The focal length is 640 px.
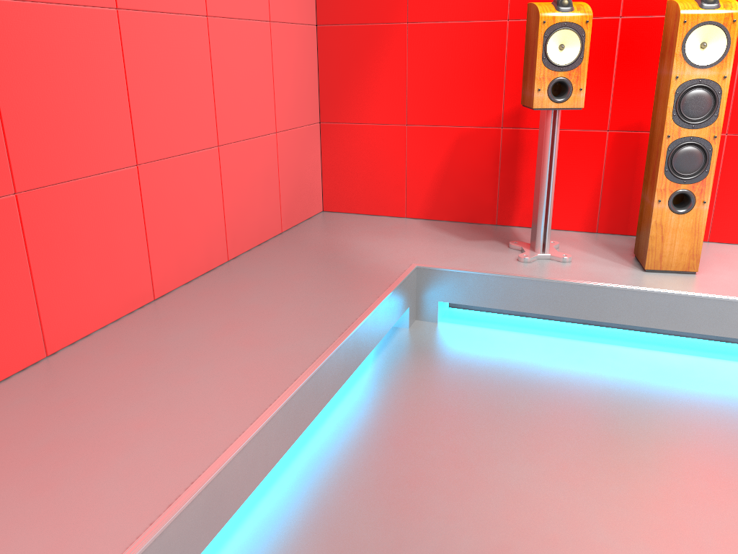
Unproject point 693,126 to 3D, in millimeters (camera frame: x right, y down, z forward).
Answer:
(1223, -566, 2408)

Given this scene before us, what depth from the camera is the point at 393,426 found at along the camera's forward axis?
2008 mm

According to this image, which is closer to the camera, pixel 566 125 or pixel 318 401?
pixel 318 401

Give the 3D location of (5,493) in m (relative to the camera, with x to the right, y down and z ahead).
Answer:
(-0.76, 0.45, 1.33)

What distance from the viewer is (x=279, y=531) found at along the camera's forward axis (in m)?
1.57

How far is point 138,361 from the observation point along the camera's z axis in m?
1.90

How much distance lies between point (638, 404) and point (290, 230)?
1.88m

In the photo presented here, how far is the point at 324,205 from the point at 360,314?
157 cm

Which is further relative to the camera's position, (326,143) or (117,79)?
(326,143)

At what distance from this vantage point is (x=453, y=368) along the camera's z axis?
237 centimetres

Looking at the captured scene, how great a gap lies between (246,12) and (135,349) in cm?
156

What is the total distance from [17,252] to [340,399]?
1.08 m

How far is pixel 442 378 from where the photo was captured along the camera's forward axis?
7.56 ft

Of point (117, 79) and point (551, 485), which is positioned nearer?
point (551, 485)

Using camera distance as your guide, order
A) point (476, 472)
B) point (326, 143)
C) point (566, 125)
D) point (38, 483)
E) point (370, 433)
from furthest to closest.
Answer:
1. point (326, 143)
2. point (566, 125)
3. point (370, 433)
4. point (476, 472)
5. point (38, 483)

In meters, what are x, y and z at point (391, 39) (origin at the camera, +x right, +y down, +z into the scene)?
(0.12, -1.21, 3.25)

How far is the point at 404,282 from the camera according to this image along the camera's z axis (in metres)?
2.59

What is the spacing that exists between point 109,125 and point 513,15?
194 centimetres

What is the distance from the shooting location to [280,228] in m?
3.24

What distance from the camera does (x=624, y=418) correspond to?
2043 millimetres

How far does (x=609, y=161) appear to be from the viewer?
307 cm

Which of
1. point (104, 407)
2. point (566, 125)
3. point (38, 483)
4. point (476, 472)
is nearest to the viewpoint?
point (38, 483)

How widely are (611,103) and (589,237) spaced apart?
63 cm
